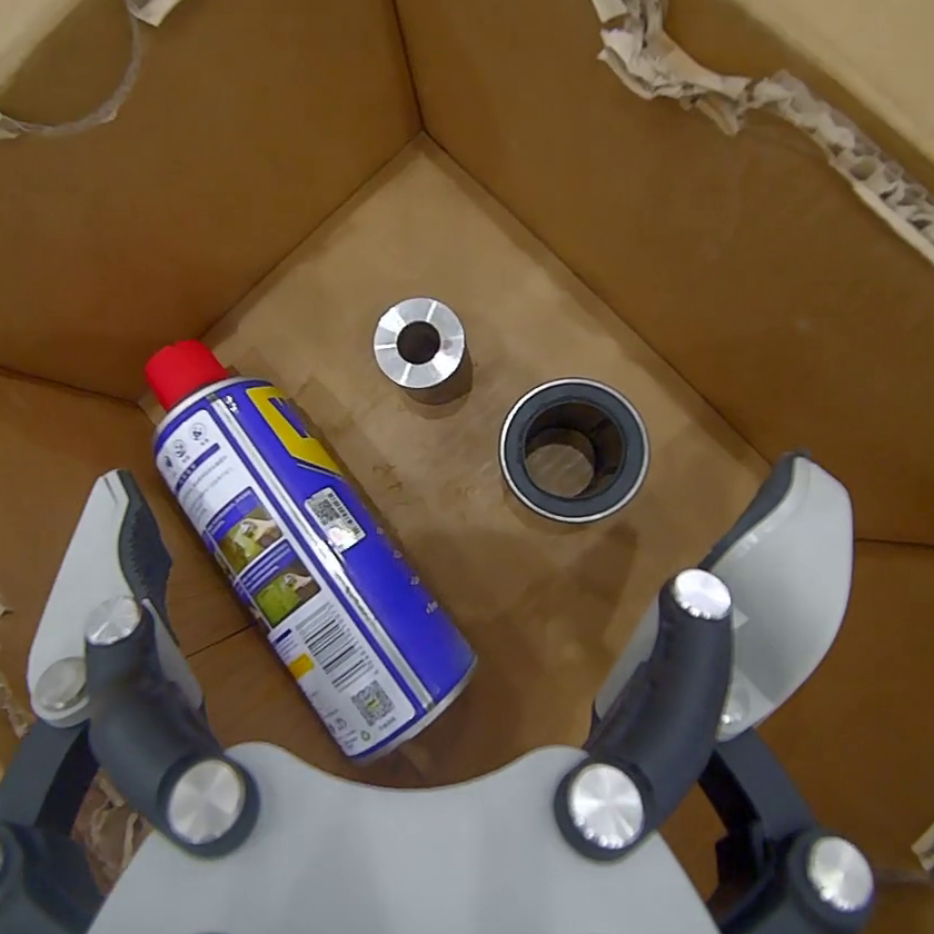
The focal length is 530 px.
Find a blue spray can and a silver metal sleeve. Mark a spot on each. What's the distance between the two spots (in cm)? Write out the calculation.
Blue spray can: at (308, 549), depth: about 20.2 cm
Silver metal sleeve: at (419, 346), depth: about 23.0 cm
Difference in the image plane: about 9.2 cm
Depth difference = 23.0 - 20.2 = 2.8 cm
Straight-line distance = sqrt(difference in the image plane^2 + depth difference^2) = sqrt(9.2^2 + 2.8^2) = 9.6 cm
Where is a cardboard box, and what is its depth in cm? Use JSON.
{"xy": [682, 239], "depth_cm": 17.1}
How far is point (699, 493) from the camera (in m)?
0.243
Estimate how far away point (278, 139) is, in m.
0.222
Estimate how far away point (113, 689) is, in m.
0.067
